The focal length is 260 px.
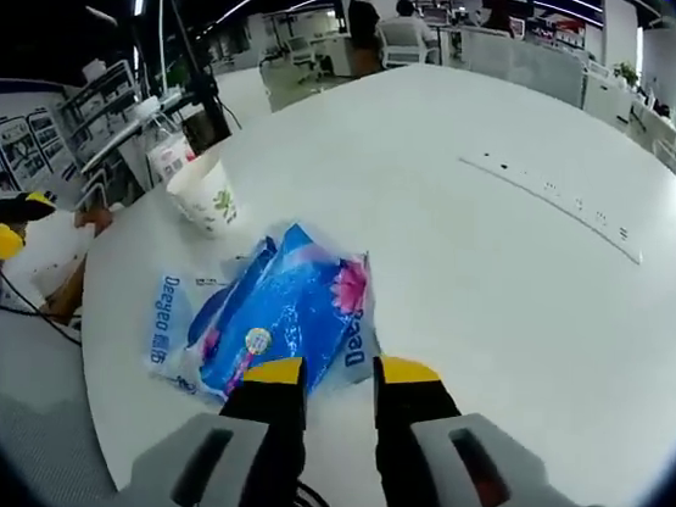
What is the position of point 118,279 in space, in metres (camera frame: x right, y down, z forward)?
(-0.318, 0.042, 0.273)

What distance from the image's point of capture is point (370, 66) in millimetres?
2887

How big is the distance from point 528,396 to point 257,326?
0.201m

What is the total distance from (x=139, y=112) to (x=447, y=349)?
1.263 ft

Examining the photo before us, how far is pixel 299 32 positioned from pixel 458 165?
16.678 ft

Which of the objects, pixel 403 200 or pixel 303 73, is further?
pixel 303 73

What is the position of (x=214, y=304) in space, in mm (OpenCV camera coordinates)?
(-109, 46, 208)

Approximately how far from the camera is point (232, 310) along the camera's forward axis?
0.555 ft

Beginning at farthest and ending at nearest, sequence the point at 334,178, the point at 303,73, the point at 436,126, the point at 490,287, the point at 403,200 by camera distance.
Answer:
the point at 303,73 > the point at 436,126 > the point at 334,178 > the point at 403,200 > the point at 490,287

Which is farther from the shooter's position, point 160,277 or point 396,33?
point 396,33

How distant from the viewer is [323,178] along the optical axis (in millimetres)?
322

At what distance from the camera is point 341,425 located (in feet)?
0.471

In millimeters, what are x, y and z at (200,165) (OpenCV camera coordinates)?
(-162, -103, 261)

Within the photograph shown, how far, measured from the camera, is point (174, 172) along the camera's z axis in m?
0.254

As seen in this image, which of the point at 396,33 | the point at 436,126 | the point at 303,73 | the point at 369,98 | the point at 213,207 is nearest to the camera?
the point at 213,207

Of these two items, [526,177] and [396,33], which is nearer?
[526,177]

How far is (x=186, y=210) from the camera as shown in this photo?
0.779ft

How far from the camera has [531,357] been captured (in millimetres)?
141

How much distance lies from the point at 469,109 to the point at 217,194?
1.618 feet

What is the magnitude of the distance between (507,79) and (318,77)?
11.107ft

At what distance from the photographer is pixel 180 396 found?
0.541ft

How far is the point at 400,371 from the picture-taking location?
91 mm

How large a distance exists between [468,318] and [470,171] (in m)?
0.203
